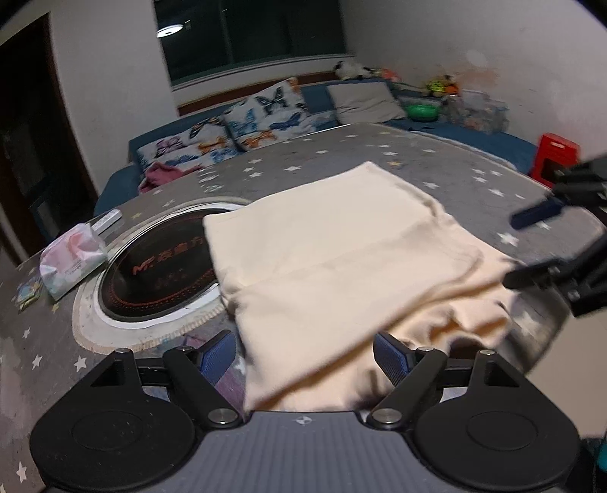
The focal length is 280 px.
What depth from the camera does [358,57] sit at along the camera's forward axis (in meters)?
2.523

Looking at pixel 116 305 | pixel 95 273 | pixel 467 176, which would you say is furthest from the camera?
pixel 467 176

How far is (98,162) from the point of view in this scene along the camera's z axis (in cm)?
153.2

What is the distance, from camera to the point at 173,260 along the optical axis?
0.348 metres

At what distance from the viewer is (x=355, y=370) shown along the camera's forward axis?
182mm

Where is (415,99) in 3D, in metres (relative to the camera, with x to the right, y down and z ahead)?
(0.960, -1.455, 2.003)

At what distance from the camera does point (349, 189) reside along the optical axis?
0.395 metres

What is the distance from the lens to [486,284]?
211 mm

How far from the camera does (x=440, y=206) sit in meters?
0.308

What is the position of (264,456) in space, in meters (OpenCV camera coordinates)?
(-0.008, 0.036, 0.045)

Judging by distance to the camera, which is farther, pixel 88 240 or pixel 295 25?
pixel 295 25

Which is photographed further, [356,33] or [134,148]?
[356,33]

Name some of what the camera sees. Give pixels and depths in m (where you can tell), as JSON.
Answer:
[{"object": "grey star-pattern cover", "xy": [436, 167], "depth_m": 0.444}, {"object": "black round cooktop", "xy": [159, 269], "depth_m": 0.338}, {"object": "cream garment", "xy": [342, 258], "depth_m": 0.264}, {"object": "red box", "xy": [556, 157]}]

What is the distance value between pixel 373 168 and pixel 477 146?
4.735 feet

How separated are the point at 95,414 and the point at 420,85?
114.24 inches

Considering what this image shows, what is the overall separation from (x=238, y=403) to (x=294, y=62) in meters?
2.978

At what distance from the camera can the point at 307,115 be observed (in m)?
1.903

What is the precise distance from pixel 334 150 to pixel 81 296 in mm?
555
